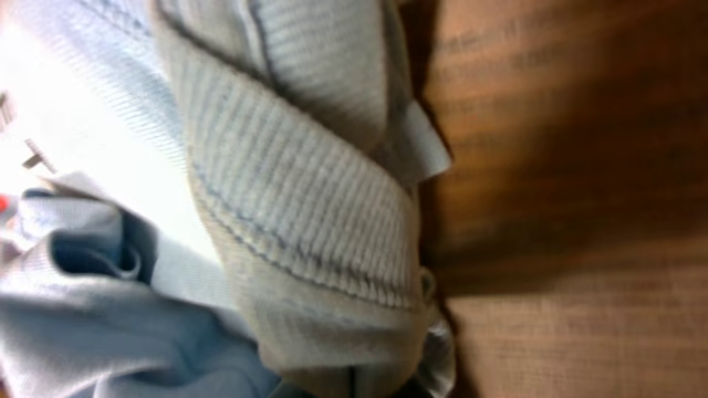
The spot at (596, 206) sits 0.063 m from the camera.
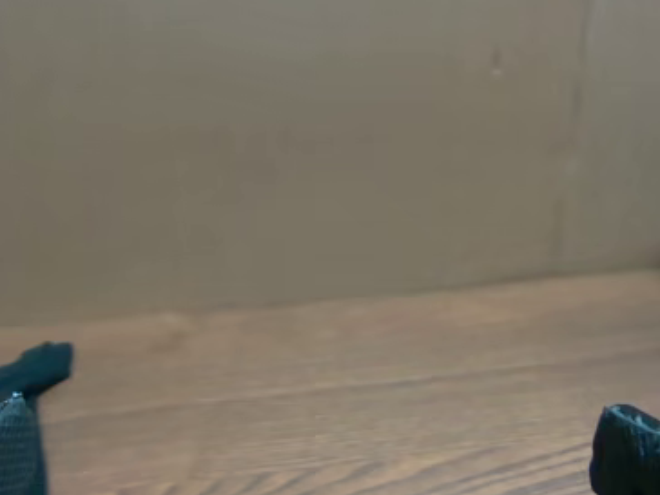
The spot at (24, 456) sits 0.094 m from the camera.
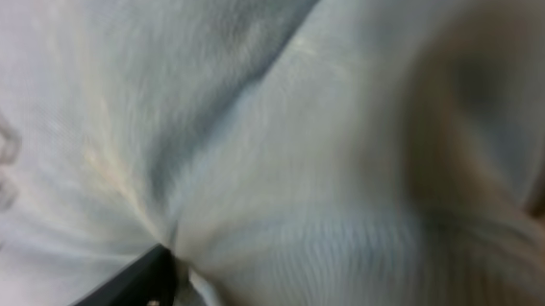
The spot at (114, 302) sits 0.059 m from the camera.
